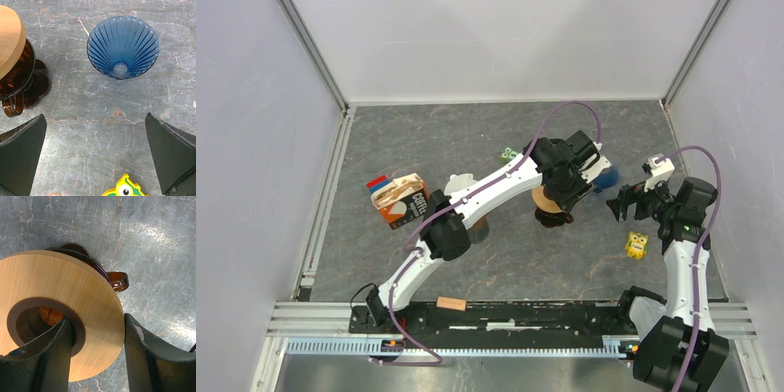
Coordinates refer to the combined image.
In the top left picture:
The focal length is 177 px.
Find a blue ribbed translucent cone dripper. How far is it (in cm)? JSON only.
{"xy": [123, 45], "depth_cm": 27.6}
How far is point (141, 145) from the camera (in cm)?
27.5
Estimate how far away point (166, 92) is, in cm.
29.2
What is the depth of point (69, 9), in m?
0.351
